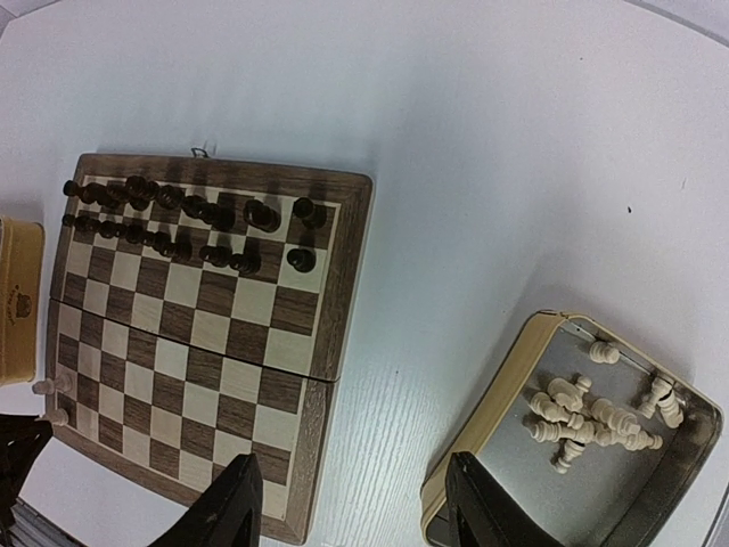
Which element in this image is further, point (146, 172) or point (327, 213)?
point (146, 172)

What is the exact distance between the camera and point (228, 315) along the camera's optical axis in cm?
27.2

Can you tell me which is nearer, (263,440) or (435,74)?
(263,440)

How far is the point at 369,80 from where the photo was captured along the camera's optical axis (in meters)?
0.296

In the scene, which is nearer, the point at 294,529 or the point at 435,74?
the point at 294,529

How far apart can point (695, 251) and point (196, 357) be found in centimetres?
42.0

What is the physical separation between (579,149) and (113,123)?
1.433ft

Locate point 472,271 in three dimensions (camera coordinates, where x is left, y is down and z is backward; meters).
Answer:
(-0.084, -0.001, -0.276)

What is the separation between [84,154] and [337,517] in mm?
402

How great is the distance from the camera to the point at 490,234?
0.276 m

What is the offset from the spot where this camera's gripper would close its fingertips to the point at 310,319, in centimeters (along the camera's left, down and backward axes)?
(3.0, -2.1, -17.0)

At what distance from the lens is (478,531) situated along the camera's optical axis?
0.233ft

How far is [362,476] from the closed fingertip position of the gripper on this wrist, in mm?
211

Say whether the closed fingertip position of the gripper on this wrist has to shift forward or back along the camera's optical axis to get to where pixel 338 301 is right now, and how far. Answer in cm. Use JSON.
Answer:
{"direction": "forward", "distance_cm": 16.9}

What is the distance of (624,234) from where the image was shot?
0.260m

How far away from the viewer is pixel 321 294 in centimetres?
26.4

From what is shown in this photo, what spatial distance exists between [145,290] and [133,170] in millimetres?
106

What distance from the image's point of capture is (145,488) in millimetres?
300

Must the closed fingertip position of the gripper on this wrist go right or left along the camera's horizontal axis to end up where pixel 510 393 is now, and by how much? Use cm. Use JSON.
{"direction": "right", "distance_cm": 9.4}

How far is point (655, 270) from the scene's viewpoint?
255 mm

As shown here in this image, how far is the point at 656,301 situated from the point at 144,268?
41.7 centimetres

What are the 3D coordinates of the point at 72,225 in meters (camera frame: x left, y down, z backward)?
(0.249, -0.043, -0.280)

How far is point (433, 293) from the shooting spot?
0.914 ft

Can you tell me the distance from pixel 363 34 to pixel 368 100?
70 mm

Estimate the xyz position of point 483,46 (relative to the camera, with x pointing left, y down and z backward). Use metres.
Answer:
(-0.109, -0.195, -0.285)
